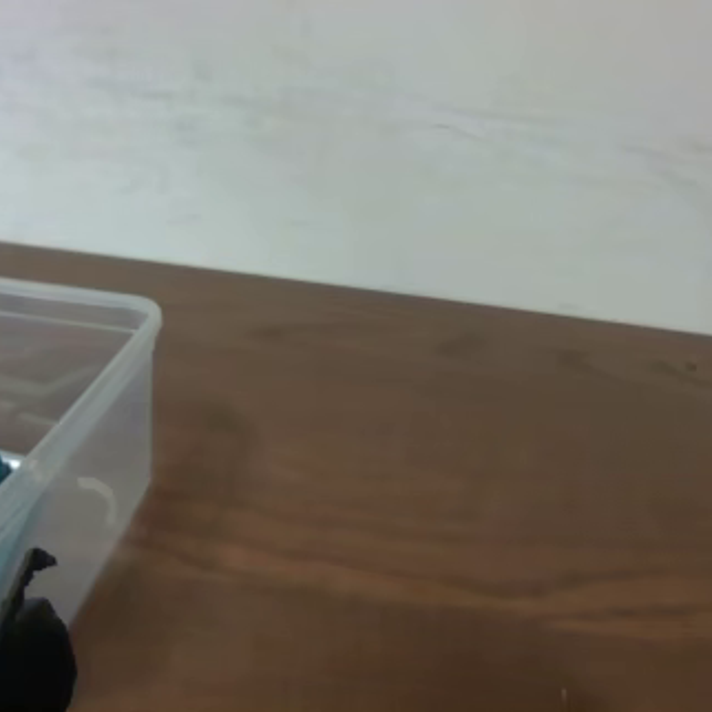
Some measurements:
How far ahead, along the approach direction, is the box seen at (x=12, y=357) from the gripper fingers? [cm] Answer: 25.0
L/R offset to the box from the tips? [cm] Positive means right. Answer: -19.3
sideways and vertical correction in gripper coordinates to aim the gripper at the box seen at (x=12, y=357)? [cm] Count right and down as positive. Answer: [-19.3, 5.6]
